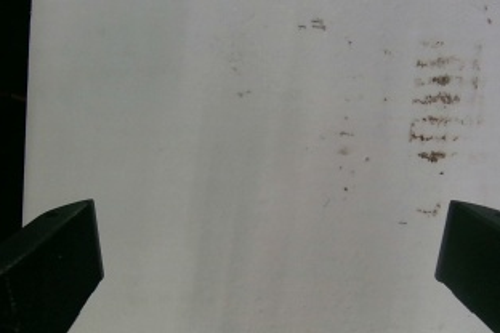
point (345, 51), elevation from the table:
0.0 centimetres.
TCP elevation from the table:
9.2 centimetres.
